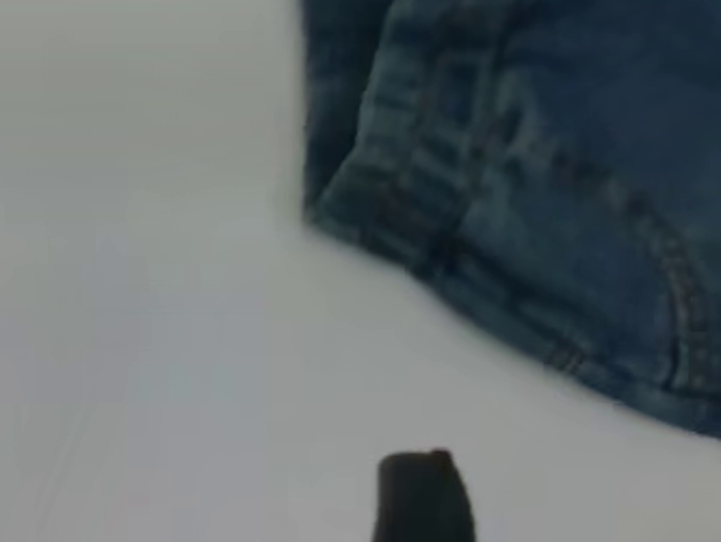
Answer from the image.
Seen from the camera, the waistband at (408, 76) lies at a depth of 0.410 m.
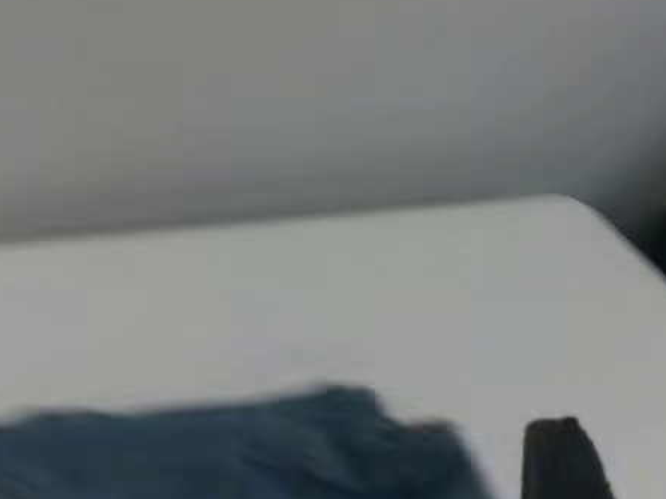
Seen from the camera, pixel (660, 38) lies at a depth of 0.778 m.
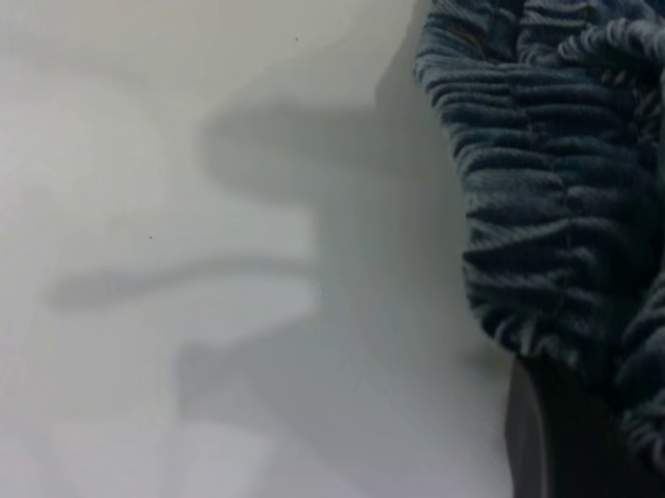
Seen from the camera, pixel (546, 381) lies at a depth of 0.114 m.
